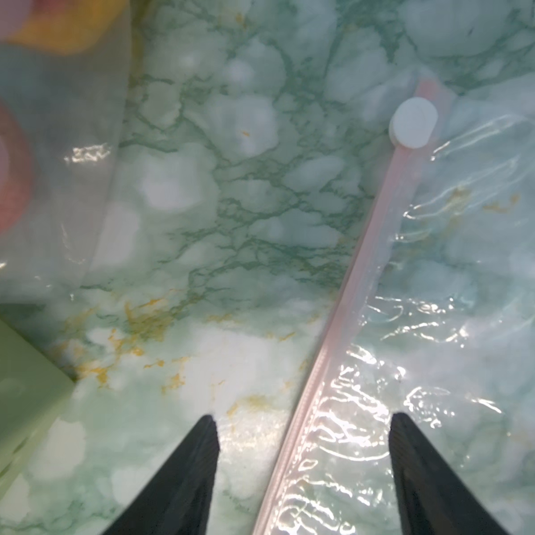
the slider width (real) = 16 millimeters.
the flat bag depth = 120 millimeters.
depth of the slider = 114 millimeters.
